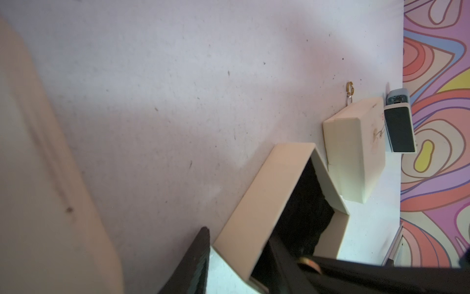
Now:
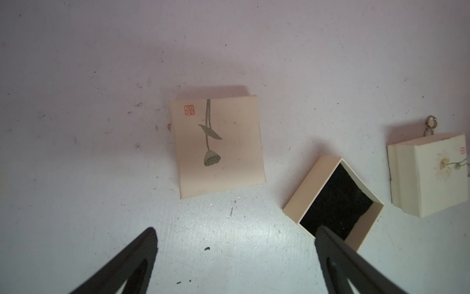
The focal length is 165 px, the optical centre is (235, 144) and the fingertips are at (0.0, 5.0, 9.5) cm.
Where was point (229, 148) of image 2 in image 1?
out of view
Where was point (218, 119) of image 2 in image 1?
out of view
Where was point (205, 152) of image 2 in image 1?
out of view
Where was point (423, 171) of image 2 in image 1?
[366, 150]
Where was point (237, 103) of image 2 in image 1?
out of view
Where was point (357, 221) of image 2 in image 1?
[318, 243]
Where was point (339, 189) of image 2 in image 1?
[300, 198]
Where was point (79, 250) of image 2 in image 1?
out of view
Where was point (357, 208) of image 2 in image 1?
[319, 224]
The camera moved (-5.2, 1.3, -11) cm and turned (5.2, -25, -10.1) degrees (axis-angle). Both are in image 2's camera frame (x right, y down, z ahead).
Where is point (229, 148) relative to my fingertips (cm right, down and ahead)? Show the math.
Same point in image 1: out of view, so can't triangulate
Depth by eye ≈ 16.4 cm
Right of the camera = (x - centre x) * depth / focal length = (229 - 235) * 16.4 / 165 = -0.6 cm
Down from the camera = (y - centre y) * depth / focal length = (148 - 144) * 16.4 / 165 = 0.4 cm
From the fingertips = (right, down, depth) - fingertips = (-0.6, 0.4, 16.4) - (0.0, 5.0, 9.5) = (-0.6, -4.6, 6.9) cm
Would the fingertips close on that exact spot? no
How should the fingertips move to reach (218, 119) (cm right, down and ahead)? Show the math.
Same point in image 1: out of view, so can't triangulate
Depth by eye ≈ 16.1 cm
Right of the camera ≈ -1.6 cm
Down from the camera ≈ -2.3 cm
From the fingertips = (right, down, depth) - fingertips = (-1.6, -2.3, 16.1) - (0.0, 5.0, 9.5) = (-1.6, -7.3, 6.6) cm
Would the fingertips close on that exact spot? no
